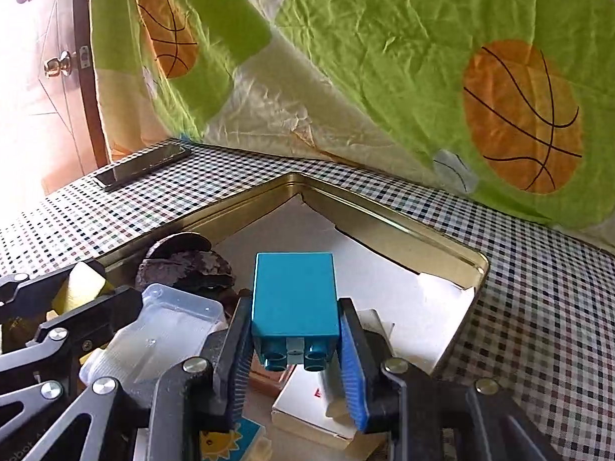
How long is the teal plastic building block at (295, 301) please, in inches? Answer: 1.8 in
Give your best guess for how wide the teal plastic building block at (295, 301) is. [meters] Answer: 0.032 m
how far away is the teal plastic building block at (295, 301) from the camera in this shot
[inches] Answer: 4.4 in
